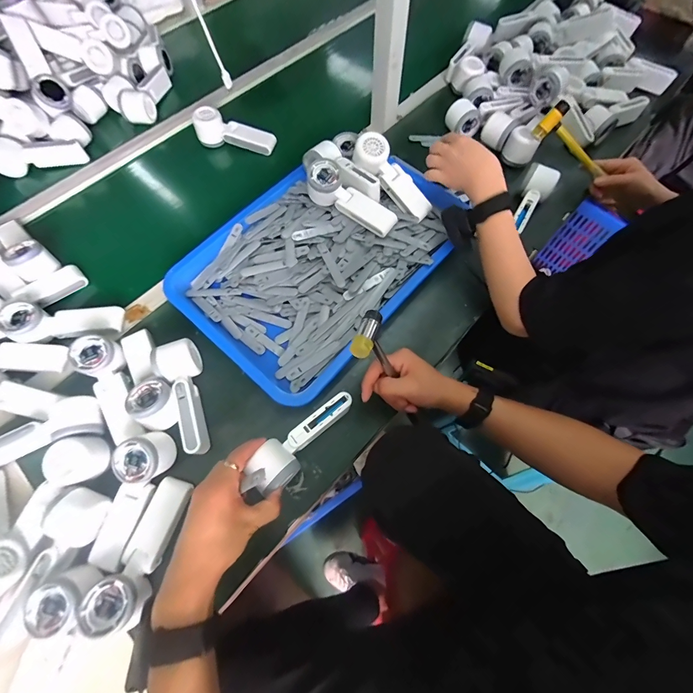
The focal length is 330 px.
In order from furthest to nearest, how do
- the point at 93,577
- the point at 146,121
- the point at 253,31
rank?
the point at 253,31, the point at 146,121, the point at 93,577

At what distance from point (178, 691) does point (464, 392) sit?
1.339 ft

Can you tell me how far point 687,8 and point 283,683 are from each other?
5.686 feet

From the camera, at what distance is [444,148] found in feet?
1.733

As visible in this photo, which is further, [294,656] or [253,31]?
[253,31]

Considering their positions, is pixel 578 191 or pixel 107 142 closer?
pixel 578 191

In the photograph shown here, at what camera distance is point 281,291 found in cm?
55.2

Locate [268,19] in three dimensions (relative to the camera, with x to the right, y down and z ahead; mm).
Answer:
(-270, -1132, 1153)

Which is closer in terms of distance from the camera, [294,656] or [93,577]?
[93,577]

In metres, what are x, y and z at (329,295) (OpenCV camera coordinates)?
(-0.029, -0.084, 0.549)

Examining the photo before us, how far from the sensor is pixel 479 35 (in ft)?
2.633

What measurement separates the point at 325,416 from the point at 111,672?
0.390 metres

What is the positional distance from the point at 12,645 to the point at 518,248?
31.35 inches

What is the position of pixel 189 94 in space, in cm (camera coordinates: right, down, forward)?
(-50.3, -80.8, 107.1)

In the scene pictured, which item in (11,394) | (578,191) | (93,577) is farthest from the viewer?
(578,191)

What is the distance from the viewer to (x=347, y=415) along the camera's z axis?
19.68 inches

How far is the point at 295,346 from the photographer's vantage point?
52.5cm

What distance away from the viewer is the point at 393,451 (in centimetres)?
42.1

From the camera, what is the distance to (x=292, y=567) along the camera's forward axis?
1.077 m

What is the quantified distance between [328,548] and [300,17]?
1.853 meters

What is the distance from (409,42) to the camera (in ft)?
5.012

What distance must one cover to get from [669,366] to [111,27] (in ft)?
4.189

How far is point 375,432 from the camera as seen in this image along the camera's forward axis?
497mm
